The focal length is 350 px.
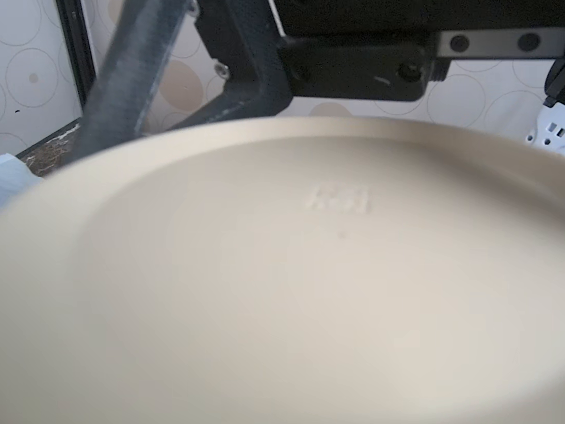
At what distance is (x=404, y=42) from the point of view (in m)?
0.096

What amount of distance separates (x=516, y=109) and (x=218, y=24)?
2.179 ft

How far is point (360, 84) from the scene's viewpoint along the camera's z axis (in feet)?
0.367

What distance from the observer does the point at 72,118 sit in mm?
822

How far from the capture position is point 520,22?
0.265 ft

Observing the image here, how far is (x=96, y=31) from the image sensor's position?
743mm

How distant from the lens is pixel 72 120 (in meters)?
0.823

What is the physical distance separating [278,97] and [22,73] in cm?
76.4

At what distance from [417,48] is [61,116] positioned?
0.873 metres

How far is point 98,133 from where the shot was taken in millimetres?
73

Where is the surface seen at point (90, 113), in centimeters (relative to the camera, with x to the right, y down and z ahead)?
(-3.7, -1.9, 7.3)

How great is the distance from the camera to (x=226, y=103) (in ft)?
0.357

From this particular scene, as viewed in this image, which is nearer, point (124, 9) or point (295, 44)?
point (124, 9)

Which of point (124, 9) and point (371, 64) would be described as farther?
point (371, 64)

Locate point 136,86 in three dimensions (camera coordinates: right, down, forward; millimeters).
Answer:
(-30, -25, 75)

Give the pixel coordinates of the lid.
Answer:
[324,297]

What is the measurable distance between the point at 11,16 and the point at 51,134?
21.4 centimetres
